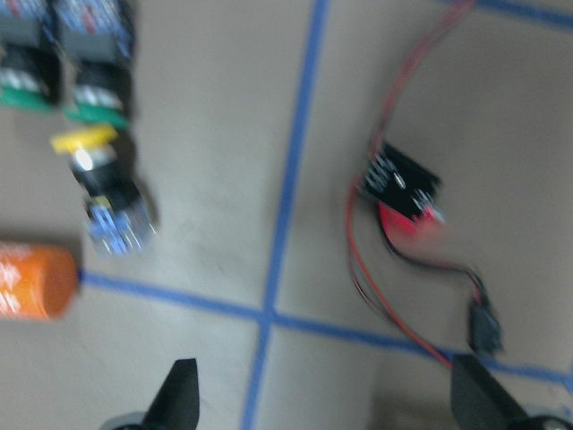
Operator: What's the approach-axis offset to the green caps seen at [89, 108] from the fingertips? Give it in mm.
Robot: Approx. 135 millimetres.
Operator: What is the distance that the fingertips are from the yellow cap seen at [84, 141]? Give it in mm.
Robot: Approx. 219 millimetres.
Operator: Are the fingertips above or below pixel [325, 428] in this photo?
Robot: Above.
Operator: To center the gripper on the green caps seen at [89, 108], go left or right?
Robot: Left.
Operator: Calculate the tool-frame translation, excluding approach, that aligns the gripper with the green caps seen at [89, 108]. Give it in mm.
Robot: 149 millimetres left, then 118 millimetres up.
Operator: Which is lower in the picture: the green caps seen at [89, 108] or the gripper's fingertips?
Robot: The gripper's fingertips.
